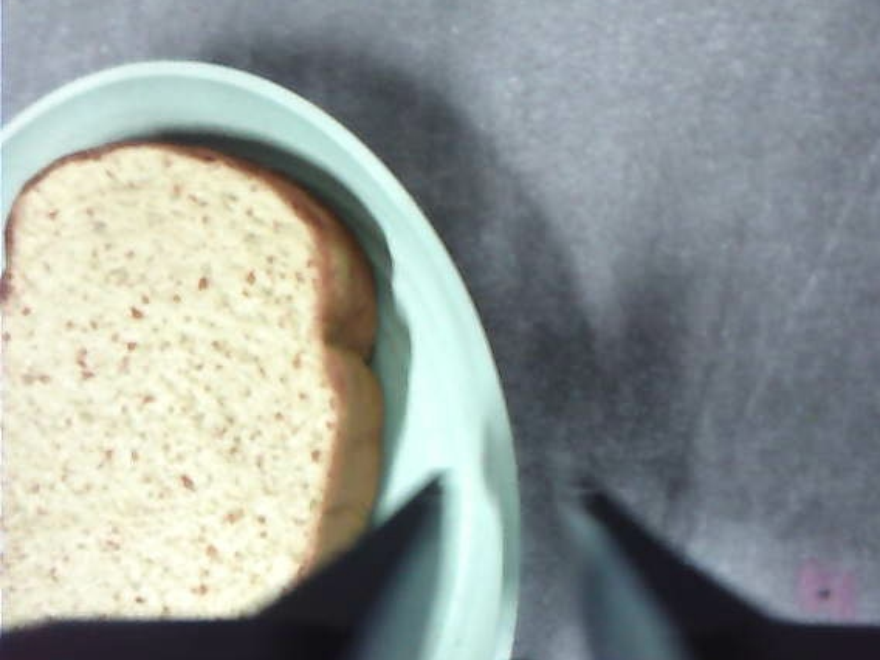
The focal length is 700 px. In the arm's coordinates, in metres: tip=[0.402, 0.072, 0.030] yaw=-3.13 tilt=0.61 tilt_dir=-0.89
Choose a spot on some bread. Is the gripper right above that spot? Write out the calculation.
Bread: at (155, 385)
Going straight down, the gripper lands at: (509, 485)
Error right in the picture: about -0.085 m
Error up in the picture: about 0.019 m
Picture right, in the arm's axes = (cos(yaw), sin(yaw)) = (cos(-3.13), sin(-3.13)) = (-1.000, -0.012)
Picture up, in the arm's axes = (-sin(yaw), cos(yaw)) = (0.012, -1.000)
Move = error right * picture right + error up * picture up = -0.085 * (-1.000, -0.012) + 0.019 * (0.012, -1.000) = (0.085, -0.018) m
Target = tip + move = (0.402, 0.072) + (0.085, -0.018) = (0.487, 0.054) m
Distance to move = sqrt(0.085^2 + (-0.018)^2) = 0.087 m
Lined up (within 0.02 m)? 0.087 >= 0.02, so no
